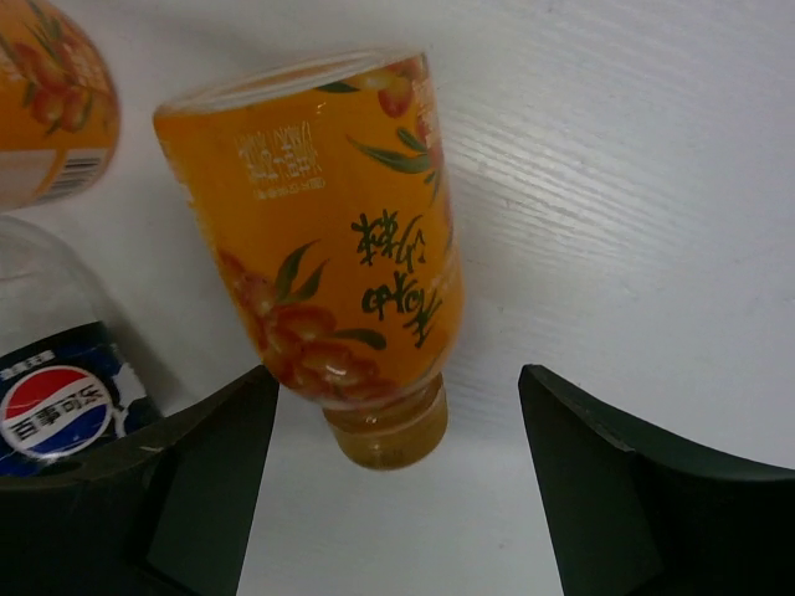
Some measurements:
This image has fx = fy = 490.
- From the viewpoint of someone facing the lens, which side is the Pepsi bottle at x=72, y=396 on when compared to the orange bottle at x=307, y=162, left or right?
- Right
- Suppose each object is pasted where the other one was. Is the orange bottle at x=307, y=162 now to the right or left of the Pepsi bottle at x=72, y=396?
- Left
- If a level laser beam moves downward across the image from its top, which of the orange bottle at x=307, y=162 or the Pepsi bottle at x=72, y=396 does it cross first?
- The orange bottle
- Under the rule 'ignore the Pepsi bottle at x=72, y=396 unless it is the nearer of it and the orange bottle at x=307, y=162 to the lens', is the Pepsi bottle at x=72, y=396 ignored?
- Yes
